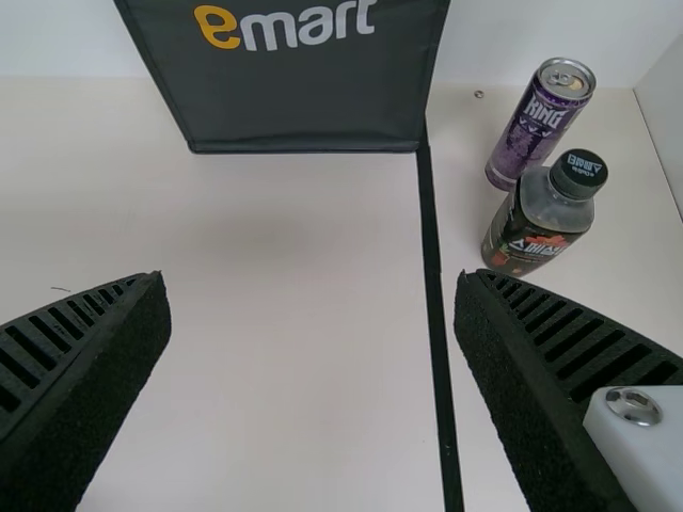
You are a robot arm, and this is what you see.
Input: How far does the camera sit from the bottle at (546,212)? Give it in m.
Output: 0.357 meters.
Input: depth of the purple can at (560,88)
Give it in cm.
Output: 38.8 centimeters.
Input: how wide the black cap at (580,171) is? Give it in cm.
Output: 3.8 centimeters.
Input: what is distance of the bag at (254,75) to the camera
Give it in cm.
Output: 40.8 centimeters.
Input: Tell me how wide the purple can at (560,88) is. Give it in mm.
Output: 54 millimeters.
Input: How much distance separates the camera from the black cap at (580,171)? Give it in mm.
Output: 331 millimeters.
